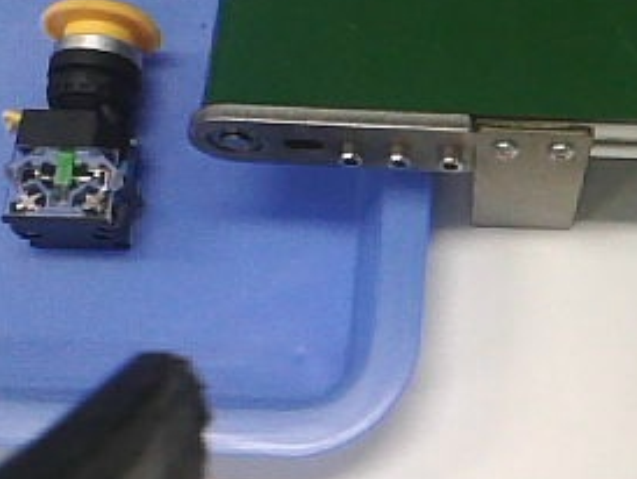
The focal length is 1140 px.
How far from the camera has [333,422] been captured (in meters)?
0.325

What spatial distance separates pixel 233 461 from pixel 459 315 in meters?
0.082

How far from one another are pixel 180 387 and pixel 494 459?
0.248 m

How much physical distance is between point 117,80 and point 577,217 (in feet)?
0.517

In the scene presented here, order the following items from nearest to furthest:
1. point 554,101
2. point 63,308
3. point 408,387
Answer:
point 554,101 → point 408,387 → point 63,308

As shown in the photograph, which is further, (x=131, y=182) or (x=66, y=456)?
(x=131, y=182)

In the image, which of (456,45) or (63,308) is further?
(63,308)

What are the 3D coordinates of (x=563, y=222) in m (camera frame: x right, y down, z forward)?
(0.079, -0.005, 0.362)

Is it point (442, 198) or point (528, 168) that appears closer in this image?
point (528, 168)

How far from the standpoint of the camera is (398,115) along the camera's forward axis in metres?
0.314

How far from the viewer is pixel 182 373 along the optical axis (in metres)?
0.113

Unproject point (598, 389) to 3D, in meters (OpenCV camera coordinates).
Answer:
(0.086, 0.046, 0.349)

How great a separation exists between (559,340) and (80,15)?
0.189m

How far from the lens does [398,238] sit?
0.346 metres

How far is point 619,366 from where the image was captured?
0.351 m

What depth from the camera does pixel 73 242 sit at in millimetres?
379

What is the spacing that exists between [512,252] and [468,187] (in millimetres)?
27

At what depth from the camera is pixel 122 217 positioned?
372 millimetres

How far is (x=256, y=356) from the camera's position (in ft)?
1.201

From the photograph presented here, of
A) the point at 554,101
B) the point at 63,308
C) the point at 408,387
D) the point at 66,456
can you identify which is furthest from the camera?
the point at 63,308

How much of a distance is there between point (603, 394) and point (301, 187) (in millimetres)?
120

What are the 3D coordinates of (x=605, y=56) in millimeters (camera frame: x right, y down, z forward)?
(81, -51, 313)

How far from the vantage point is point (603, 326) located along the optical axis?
356 millimetres
